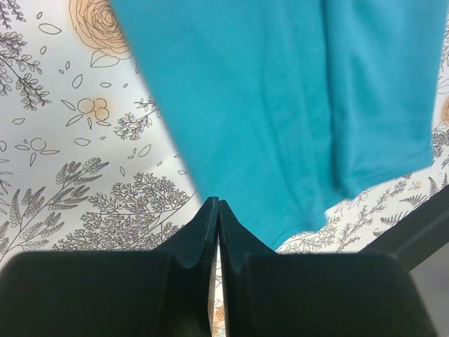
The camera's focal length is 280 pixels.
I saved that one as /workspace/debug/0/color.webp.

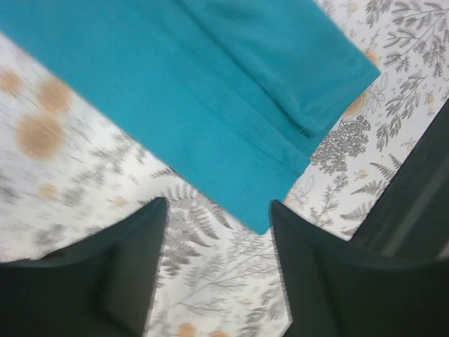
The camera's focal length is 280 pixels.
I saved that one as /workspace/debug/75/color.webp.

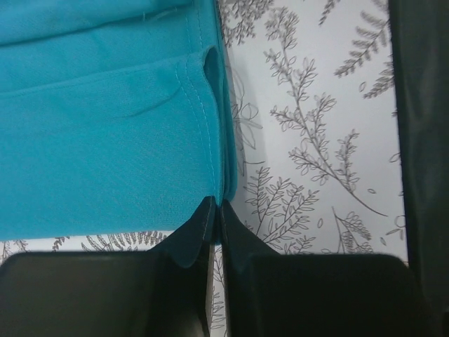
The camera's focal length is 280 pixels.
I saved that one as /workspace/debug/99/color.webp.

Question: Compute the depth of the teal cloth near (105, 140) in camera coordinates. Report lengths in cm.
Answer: 17.3 cm.

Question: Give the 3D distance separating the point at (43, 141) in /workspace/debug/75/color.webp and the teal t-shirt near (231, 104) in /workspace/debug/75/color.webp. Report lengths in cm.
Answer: 18.5 cm.

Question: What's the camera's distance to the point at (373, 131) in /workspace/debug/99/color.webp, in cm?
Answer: 15.0 cm.

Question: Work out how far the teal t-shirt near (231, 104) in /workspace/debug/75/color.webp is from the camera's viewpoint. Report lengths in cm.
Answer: 28.3 cm.

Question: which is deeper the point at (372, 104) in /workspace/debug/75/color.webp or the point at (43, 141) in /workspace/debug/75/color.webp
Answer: The point at (372, 104) in /workspace/debug/75/color.webp.

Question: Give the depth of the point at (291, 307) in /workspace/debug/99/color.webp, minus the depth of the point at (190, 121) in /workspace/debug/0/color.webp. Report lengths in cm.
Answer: -15.7 cm.

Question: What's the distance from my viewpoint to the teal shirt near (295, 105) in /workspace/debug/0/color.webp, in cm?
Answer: 20.3 cm.

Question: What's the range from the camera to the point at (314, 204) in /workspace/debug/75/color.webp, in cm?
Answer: 31.6 cm.

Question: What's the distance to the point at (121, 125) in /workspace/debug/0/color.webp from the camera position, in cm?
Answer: 17.4 cm.

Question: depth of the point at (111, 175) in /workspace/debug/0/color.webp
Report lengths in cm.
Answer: 18.6 cm.

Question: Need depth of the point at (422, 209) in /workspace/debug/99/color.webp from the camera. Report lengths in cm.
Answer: 15.1 cm.

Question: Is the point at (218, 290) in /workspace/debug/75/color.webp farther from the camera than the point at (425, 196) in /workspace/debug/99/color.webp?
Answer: Yep.

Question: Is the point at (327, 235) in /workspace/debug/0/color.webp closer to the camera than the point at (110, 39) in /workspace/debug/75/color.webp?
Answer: Nope.

